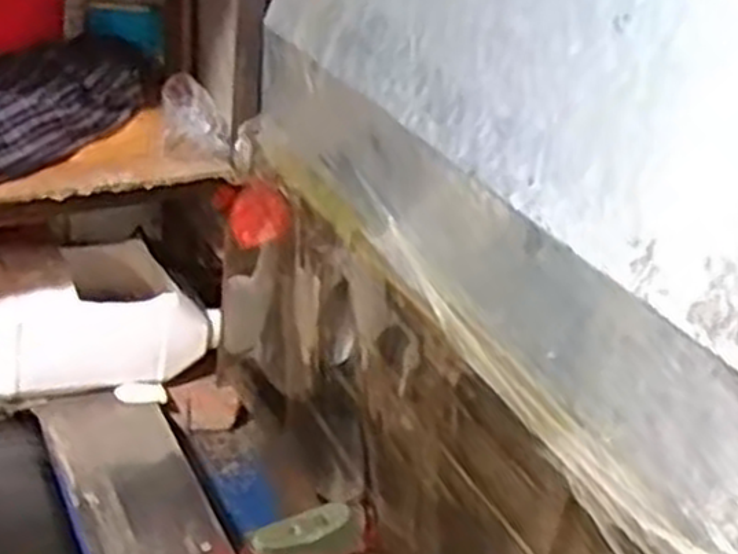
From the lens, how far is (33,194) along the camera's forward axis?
941 mm

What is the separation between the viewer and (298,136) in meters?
0.990

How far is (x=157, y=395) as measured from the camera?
1160 millimetres

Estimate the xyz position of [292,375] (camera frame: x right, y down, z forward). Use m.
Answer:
(-0.085, 0.108, 1.127)

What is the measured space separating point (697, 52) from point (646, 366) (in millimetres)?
175

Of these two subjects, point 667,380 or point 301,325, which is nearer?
point 667,380

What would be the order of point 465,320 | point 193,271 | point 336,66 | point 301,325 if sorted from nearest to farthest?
point 465,320
point 336,66
point 301,325
point 193,271

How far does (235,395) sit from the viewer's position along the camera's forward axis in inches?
47.28

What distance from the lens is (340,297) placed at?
3.275 ft

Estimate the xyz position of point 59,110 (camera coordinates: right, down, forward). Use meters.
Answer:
(-0.317, -0.171, 1.032)

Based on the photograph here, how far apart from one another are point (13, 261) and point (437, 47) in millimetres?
641

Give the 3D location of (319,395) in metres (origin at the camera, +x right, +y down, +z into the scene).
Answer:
(-0.055, 0.128, 1.116)

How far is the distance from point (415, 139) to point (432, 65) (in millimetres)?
58

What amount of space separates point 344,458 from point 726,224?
2.078 feet

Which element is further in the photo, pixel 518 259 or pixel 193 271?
pixel 193 271

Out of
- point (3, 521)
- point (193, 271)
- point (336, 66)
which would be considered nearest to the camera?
point (336, 66)

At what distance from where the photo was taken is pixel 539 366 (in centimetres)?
68.3

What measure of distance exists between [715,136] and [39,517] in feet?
2.373

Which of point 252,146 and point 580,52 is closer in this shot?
point 580,52

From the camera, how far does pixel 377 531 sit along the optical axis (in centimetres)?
99.8

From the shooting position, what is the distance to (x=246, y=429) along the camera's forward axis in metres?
1.223

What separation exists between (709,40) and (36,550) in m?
0.728

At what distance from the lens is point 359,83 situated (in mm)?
851
